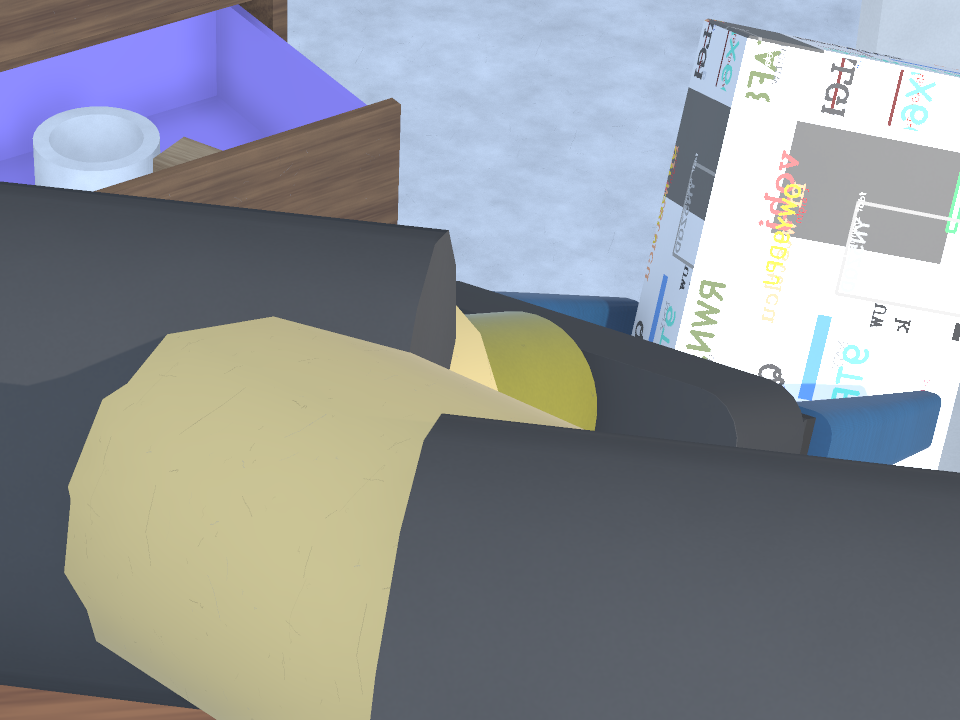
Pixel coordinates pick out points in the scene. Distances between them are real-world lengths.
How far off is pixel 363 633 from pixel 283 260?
0.337 ft

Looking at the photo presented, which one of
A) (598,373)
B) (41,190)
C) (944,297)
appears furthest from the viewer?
(944,297)

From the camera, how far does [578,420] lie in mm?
661

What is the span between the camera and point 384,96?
112.85 inches

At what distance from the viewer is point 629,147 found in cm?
280.6

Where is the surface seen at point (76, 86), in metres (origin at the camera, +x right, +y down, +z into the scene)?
(-0.335, -0.227, 2.450)

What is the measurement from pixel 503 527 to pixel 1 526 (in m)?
0.142

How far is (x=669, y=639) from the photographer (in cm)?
39.6

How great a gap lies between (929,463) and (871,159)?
0.087 m

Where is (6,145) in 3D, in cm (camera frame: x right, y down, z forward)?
(-39.1, -17.7, 243.8)

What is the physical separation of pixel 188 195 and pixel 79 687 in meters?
1.692

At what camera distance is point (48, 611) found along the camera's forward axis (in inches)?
20.64

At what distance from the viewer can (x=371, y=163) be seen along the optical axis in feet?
7.616

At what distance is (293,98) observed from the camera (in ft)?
7.975

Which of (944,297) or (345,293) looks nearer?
(345,293)

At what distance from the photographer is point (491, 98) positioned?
287.2 cm

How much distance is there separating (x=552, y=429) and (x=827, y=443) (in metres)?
0.260

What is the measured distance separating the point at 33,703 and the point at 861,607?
0.814 m

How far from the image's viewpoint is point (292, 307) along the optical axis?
52.1cm

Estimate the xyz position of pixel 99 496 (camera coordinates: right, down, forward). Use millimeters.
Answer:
(-65, 23, 507)

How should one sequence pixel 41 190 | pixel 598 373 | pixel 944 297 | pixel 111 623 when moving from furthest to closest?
pixel 944 297 → pixel 598 373 → pixel 41 190 → pixel 111 623

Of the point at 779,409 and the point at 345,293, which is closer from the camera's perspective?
the point at 345,293
